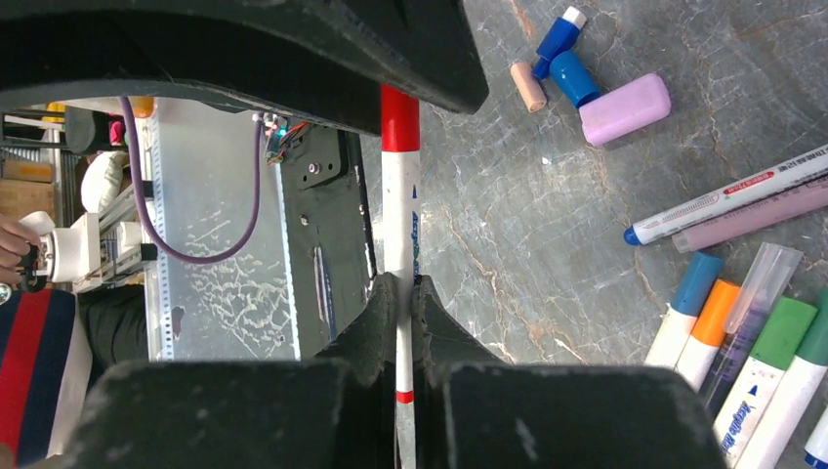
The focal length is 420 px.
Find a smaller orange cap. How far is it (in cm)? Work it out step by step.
Pixel: (708, 329)
Edge pixels: (704, 343), (732, 283)
Size in the image = sqrt((732 - 704)**2 + (343 - 283)**2) = 66 px
Physical size ~ 3.1 cm
Depth = focal length * physical size / size in the image = 420 * 3.1 / 66 = 19.7 cm
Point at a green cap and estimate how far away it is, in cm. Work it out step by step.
Pixel: (792, 317)
Edge pixels: (767, 363), (799, 301)
Size in the image = sqrt((799 - 767)**2 + (363 - 301)**2) = 70 px
Physical size ~ 3.0 cm
Depth = focal length * physical size / size in the image = 420 * 3.0 / 70 = 18.0 cm
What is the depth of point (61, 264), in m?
0.825
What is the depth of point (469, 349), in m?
0.083
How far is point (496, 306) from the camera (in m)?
0.282
